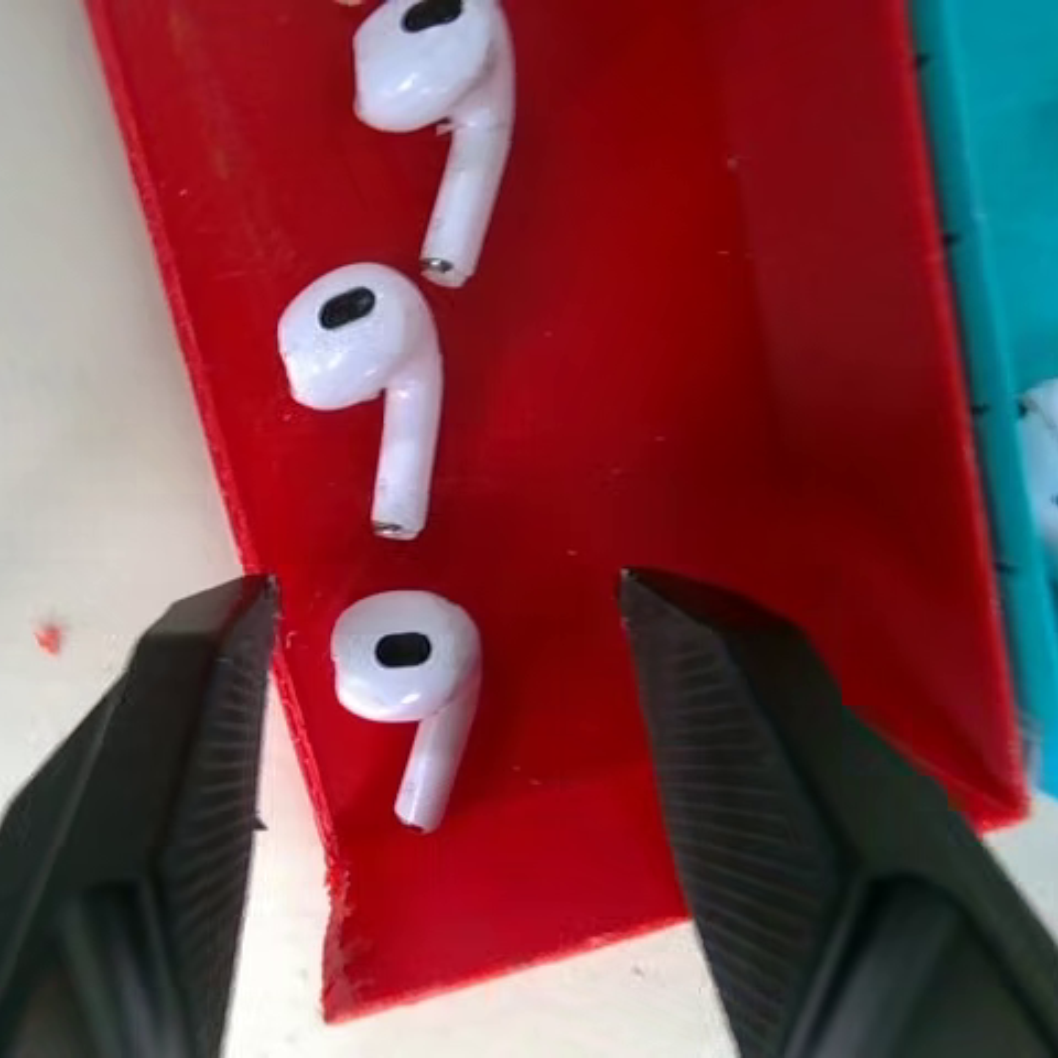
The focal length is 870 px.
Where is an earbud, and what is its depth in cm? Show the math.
Location: (406, 649)
Endpoints: (405, 591), (405, 823)
Size in pixels = 823 - 591 = 232 px
Physical size ≈ 3.6 cm
Depth = focal length × physical size / size in pixels = 870 × 3.6 / 232 = 13.5 cm
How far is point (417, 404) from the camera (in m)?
0.127
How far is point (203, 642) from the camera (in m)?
0.077
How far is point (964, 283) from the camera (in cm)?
10.4
